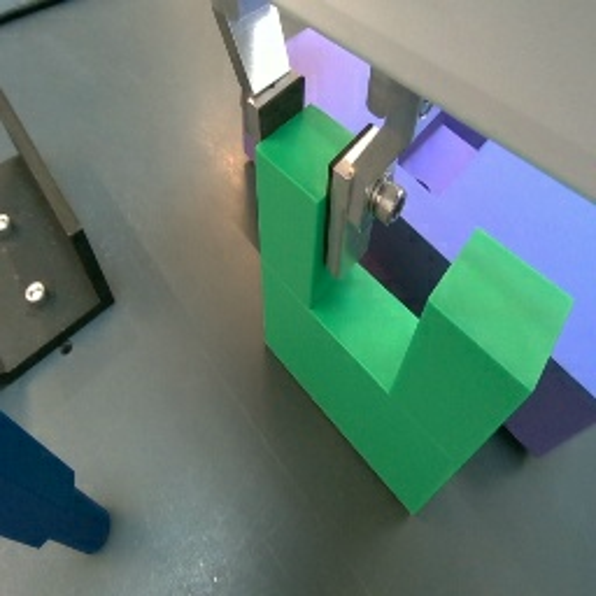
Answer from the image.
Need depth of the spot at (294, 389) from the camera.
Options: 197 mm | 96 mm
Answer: 197 mm
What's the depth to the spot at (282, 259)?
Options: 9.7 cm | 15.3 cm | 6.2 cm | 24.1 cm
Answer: 15.3 cm
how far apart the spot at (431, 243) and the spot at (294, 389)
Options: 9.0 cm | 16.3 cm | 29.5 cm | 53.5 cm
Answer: 9.0 cm
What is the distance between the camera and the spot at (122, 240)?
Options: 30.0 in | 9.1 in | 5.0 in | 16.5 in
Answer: 9.1 in
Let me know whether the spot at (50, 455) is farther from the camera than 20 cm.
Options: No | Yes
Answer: No
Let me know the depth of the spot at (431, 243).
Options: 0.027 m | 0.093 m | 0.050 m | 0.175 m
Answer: 0.175 m
